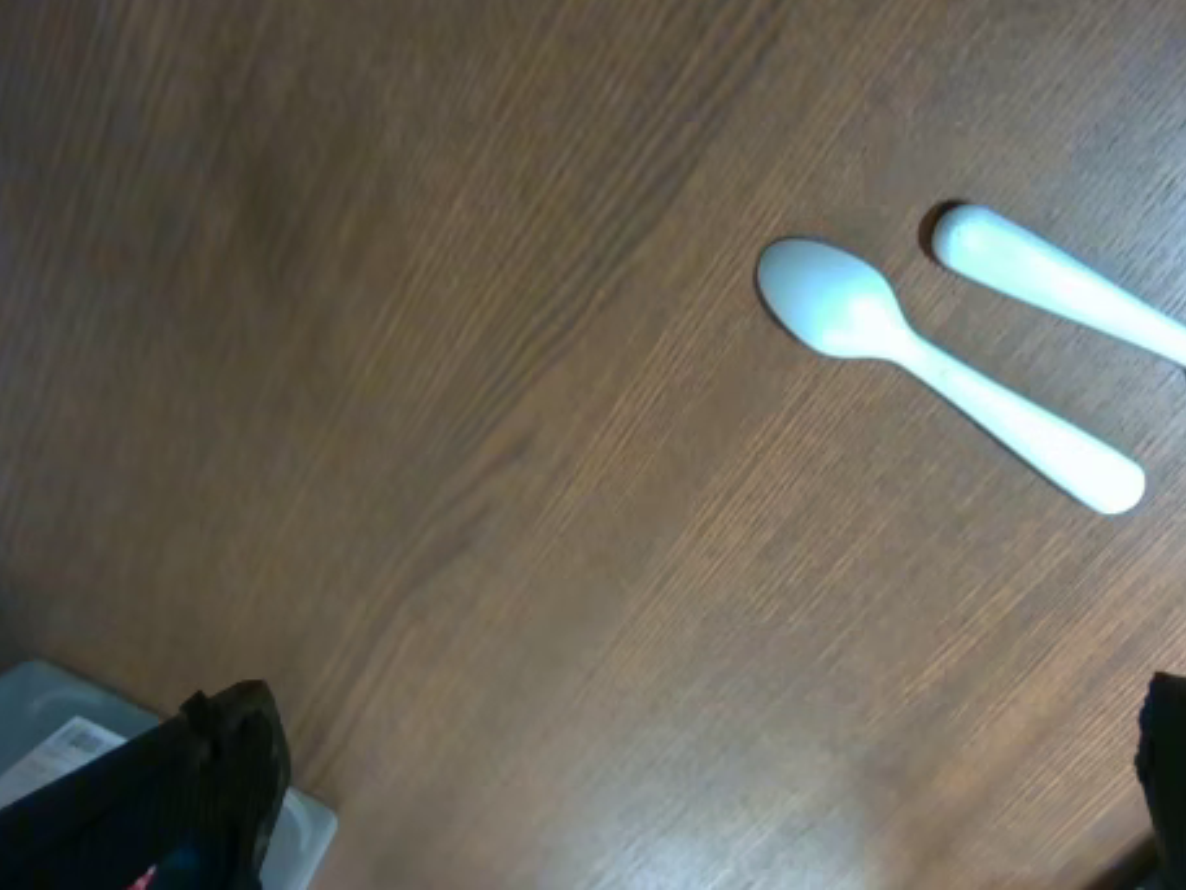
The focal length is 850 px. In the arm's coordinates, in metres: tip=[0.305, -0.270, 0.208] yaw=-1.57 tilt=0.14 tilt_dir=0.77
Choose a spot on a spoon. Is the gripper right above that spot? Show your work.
Spoon: at (829, 294)
Where the gripper would land: (754, 323)
Offset right in the picture: about 0.025 m
Offset up in the picture: about 0.013 m
Picture right, in the arm's axes = (cos(yaw), sin(yaw)) = (cos(-1.57), sin(-1.57)) = (0.001, -1.000)
Picture up, in the arm's axes = (-sin(yaw), cos(yaw)) = (1.000, 0.001)
Move = offset right * picture right + offset up * picture up = 0.025 * (0.001, -1.000) + 0.013 * (1.000, 0.001) = (0.013, -0.025) m
Target = tip + move = (0.305, -0.270) + (0.013, -0.025) = (0.318, -0.295) m
Length of the move = sqrt(0.013^2 + (-0.025)^2) = 0.028 m
Lined up (within 0.02 m)? 0.028 >= 0.02, so no
